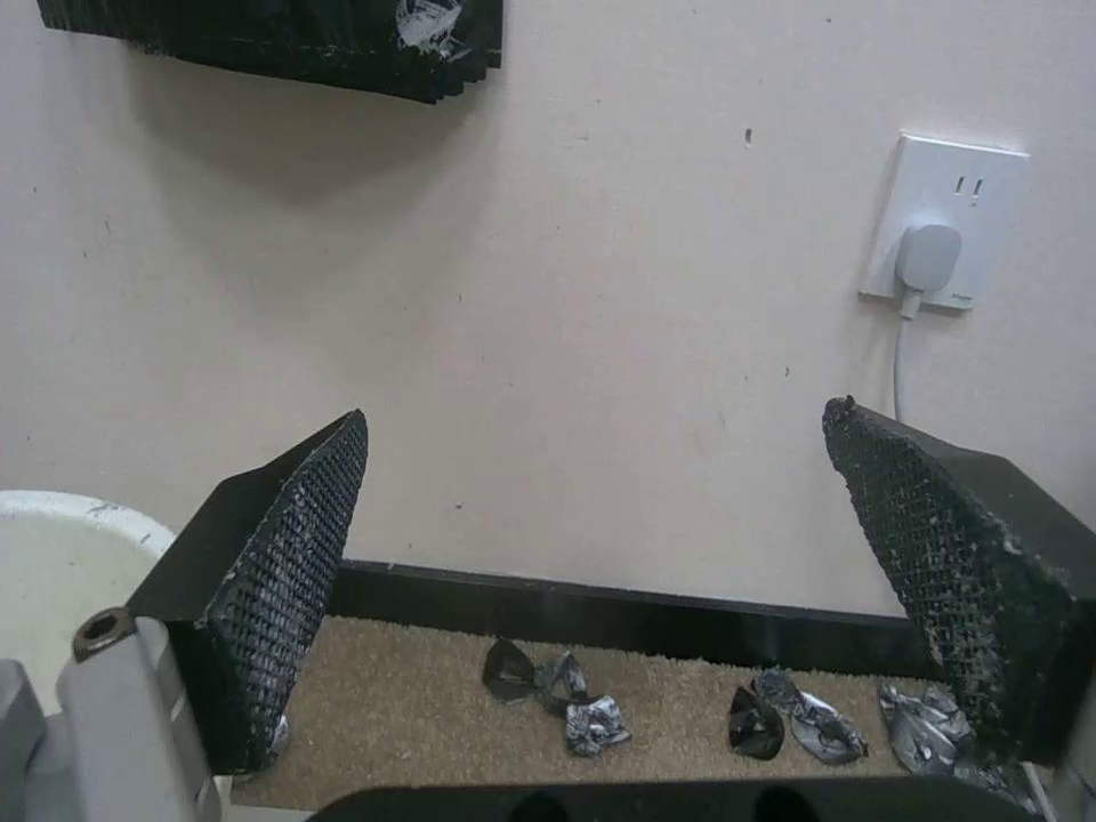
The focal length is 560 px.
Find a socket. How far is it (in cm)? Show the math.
Position in the image: (945, 216)
Edges: (884, 207), (1002, 238)
Size in pixels = sqrt((1002 - 884)^2 + (238 - 207)^2) = 122 px
True size ≈ 9.3 cm
Distance from the camera = focal length * true size / size in pixels = 560 * 9.3 / 122 = 42.7 cm
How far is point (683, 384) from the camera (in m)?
0.473
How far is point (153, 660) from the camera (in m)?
0.071
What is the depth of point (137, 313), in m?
0.467
